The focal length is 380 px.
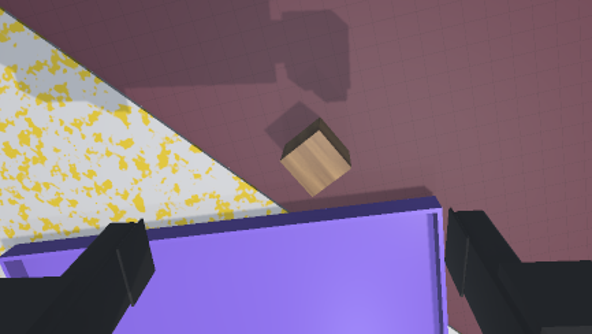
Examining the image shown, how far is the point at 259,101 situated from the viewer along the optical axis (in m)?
0.182

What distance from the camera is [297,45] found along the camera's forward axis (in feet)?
0.560

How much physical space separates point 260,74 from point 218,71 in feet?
0.065

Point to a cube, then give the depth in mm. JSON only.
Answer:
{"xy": [316, 158], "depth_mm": 167}

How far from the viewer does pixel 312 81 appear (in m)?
0.176

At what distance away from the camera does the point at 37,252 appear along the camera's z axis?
0.208 meters

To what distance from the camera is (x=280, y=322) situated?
224mm

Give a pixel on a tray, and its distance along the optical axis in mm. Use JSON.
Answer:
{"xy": [279, 284], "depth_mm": 214}

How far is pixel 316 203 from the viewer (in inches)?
7.88

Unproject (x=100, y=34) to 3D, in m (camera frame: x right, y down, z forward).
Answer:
(-0.089, -0.061, 0.176)

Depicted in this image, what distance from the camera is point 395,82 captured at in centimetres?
17.3

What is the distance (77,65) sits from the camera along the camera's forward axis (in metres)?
0.180

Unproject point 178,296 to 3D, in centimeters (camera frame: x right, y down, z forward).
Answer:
(-6.4, 7.0, 22.3)
